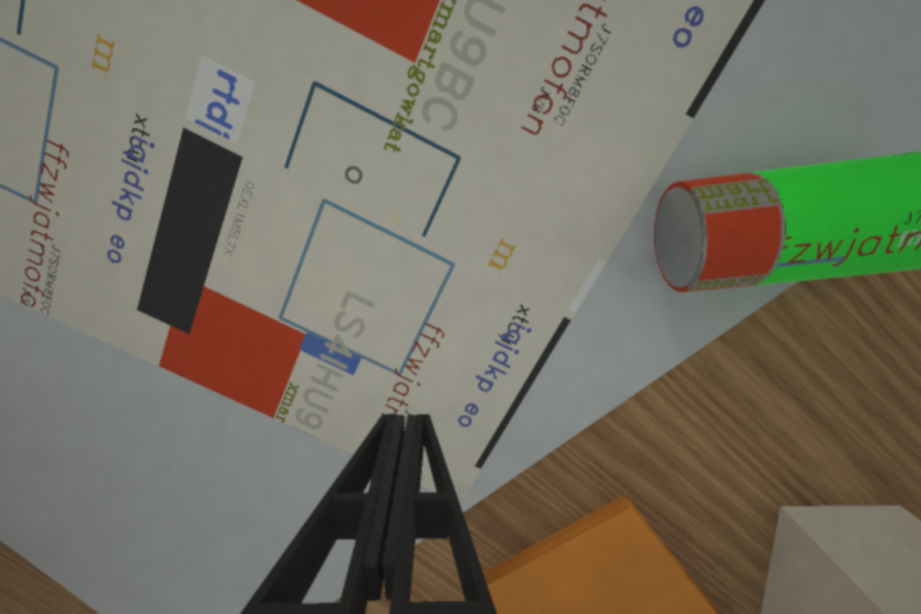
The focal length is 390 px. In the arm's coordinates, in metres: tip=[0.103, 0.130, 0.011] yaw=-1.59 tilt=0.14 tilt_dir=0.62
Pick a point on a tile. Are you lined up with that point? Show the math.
Tile: at (598, 571)
Going straight down, the gripper lands at: (426, 371)
Offset right in the image ≈ 0.057 m
Offset up in the image ≈ -0.069 m
Image right, in the arm's axes = (cos(yaw), sin(yaw)) = (cos(-1.59), sin(-1.59)) = (-0.019, -1.000)
Image up, in the arm's axes = (-sin(yaw), cos(yaw)) = (1.000, -0.019)
Move = offset right · image right + offset up · image up = 0.057 · (-0.019, -1.000) + (-0.069) · (1.000, -0.019) = (-0.070, -0.056) m
Goal = tip + move = (0.103, 0.130) + (-0.070, -0.056) = (0.033, 0.074) m
Length of the move = √((-0.070)² + (-0.056)²) = 0.090 m
Lined up (within 0.02 m)? 0.090 ≥ 0.02, so no
